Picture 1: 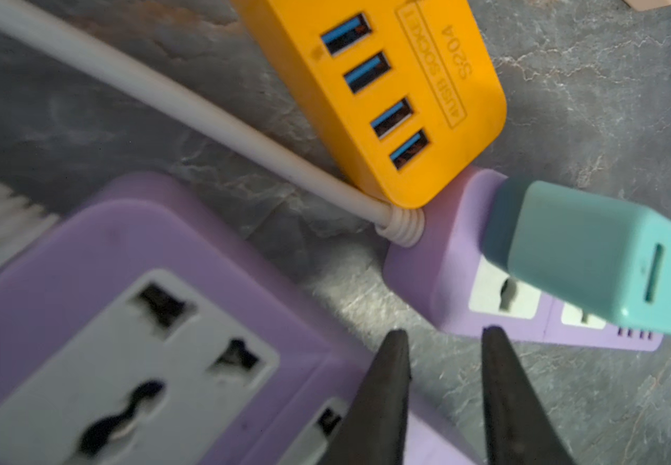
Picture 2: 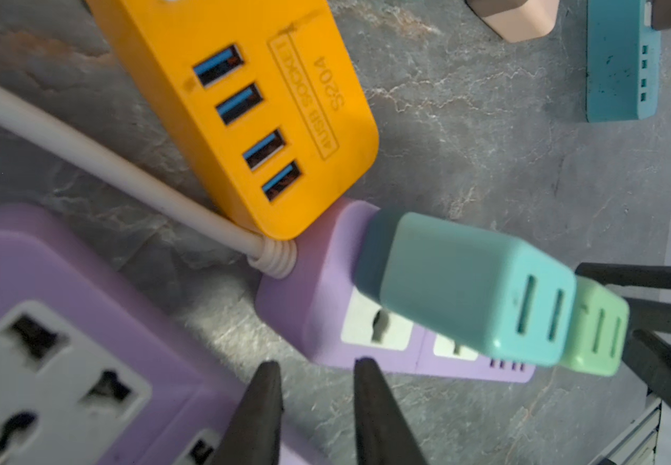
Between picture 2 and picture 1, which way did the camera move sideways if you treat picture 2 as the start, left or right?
left
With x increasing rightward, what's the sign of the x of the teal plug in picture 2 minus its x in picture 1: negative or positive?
negative
